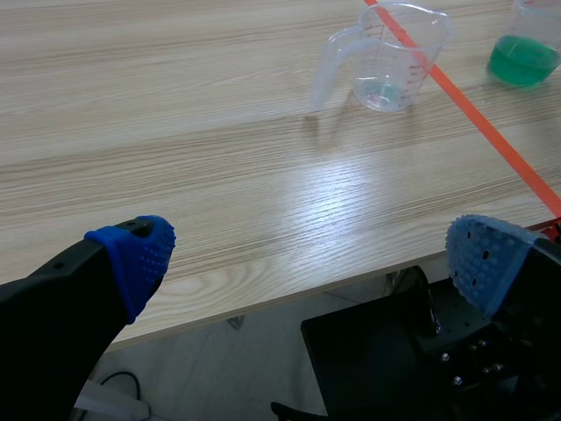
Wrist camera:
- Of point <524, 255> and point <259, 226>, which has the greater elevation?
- Point <524, 255> is higher.
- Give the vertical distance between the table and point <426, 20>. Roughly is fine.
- It's 8 centimetres up.
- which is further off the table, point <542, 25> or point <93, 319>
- It's point <93, 319>.
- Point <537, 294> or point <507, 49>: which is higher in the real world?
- It's point <537, 294>.
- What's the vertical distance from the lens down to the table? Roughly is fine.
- It's 26 centimetres up.
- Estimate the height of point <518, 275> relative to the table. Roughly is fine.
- It's 18 centimetres up.
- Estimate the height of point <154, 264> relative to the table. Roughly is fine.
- Its height is 16 centimetres.
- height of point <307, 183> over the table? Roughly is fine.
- It's 0 centimetres up.
